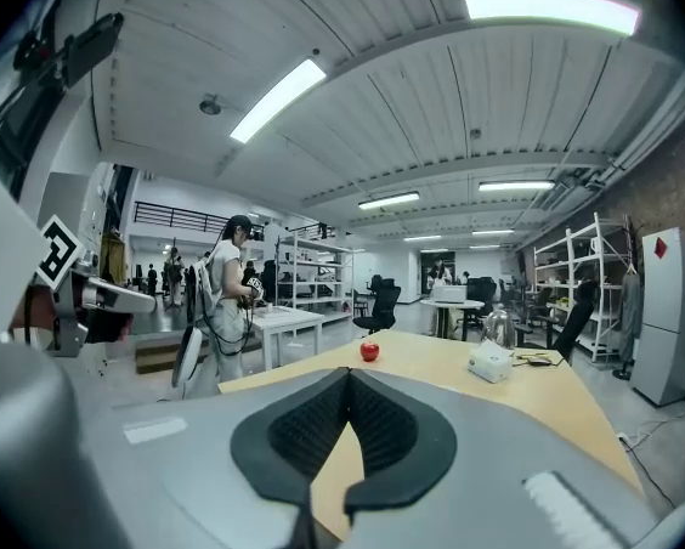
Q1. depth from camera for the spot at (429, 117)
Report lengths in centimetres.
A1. Close to 153.6 cm.

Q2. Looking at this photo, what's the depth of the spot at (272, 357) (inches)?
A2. Roughly 90.9 in.

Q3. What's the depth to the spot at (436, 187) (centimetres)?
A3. Around 308.0 cm.

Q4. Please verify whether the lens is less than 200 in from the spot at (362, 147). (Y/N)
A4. Y

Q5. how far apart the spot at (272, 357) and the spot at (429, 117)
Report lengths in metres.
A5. ~3.526 m

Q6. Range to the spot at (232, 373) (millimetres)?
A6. The camera is 1147 mm from the spot at (232, 373).

